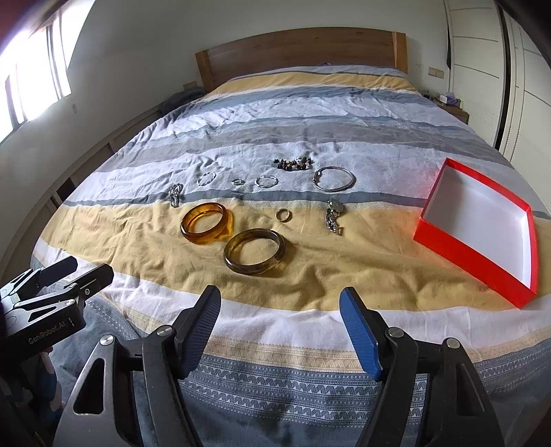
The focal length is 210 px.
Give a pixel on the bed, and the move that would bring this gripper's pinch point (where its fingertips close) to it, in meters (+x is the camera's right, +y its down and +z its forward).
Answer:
(137, 144), offset (-0.686, -0.466, 0.653)

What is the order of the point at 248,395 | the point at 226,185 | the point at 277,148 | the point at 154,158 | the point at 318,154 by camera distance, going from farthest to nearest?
the point at 154,158
the point at 277,148
the point at 318,154
the point at 226,185
the point at 248,395

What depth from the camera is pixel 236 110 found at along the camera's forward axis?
32.48 inches

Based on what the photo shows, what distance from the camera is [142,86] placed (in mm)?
1277

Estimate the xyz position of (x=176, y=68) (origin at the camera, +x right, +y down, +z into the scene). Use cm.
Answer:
(-106.4, -169.3, 146.7)

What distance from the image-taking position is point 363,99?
0.741 m

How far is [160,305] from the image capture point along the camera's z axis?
217 mm

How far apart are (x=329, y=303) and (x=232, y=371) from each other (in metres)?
0.117

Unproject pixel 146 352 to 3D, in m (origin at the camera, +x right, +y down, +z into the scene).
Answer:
(-0.047, 0.042, 0.055)

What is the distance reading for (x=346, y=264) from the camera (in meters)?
0.229

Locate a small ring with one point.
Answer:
(284, 215)

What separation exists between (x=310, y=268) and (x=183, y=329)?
0.174m

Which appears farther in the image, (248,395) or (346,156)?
(346,156)

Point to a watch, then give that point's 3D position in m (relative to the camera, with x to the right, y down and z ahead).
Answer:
[334,214], at (0.074, -0.027, 0.284)

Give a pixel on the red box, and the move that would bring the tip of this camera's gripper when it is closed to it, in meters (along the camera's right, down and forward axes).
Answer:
(444, 240), offset (0.191, -0.029, 0.065)

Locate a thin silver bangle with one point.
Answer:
[333, 179]

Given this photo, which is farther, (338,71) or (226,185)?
(338,71)

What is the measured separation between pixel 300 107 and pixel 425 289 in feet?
2.504

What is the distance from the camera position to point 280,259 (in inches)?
9.53

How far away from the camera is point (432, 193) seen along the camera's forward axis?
0.234 m

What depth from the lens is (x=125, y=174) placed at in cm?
54.9

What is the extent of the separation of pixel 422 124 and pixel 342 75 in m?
0.937

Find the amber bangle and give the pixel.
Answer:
[207, 224]
